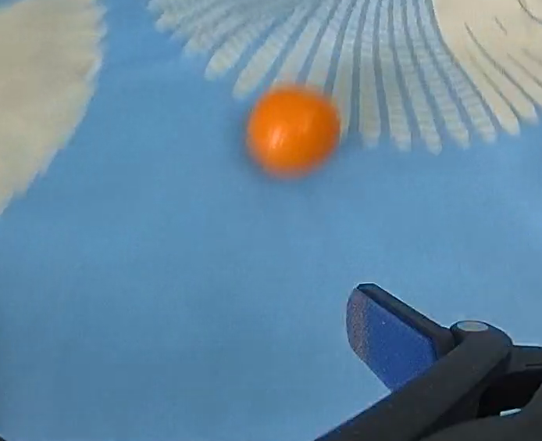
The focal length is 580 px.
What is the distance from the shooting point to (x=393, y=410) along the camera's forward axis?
79mm

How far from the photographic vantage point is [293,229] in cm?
24.2

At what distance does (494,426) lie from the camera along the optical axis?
2.79 inches

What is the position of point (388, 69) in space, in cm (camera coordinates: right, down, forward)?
(6.0, -7.2, 27.7)

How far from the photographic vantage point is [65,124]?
25.6 cm

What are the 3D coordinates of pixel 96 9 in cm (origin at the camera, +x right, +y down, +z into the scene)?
(-9.0, -11.1, 28.2)

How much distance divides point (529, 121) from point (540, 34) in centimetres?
5.9

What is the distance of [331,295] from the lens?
230 mm

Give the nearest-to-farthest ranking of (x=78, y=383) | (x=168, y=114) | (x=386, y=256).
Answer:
(x=78, y=383)
(x=386, y=256)
(x=168, y=114)

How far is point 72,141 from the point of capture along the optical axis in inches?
9.97

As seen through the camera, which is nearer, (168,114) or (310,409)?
(310,409)

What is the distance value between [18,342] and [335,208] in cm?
14.1

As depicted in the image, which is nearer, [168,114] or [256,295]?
[256,295]

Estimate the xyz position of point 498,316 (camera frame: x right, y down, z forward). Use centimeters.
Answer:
(9.6, 4.1, 22.8)

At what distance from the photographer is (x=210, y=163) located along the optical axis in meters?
0.253

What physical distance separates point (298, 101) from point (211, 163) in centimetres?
4.9

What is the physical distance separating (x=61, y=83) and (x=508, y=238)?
8.72 inches

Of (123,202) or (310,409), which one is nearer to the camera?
(310,409)

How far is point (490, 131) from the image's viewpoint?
0.265 m

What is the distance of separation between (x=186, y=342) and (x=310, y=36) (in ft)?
0.531

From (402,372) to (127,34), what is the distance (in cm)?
22.7

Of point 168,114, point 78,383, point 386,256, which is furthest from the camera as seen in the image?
point 168,114

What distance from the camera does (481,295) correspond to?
23.2 centimetres
